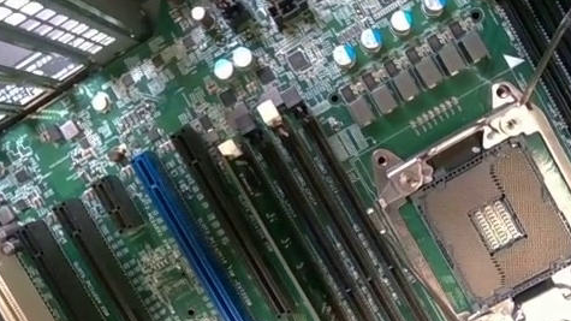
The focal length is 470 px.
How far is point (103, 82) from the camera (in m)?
0.207
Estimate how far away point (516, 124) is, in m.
0.190
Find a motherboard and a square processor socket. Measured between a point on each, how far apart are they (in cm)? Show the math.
Motherboard: at (313, 174), depth: about 19.7 cm
Square processor socket: at (492, 214), depth: about 19.9 cm
Difference in the image plane: about 7.7 cm
Depth difference = 19.9 - 19.7 = 0.2 cm
Distance = sqrt(difference in the image plane^2 + depth difference^2) = sqrt(7.7^2 + 0.2^2) = 7.7 cm
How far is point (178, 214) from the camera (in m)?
0.198
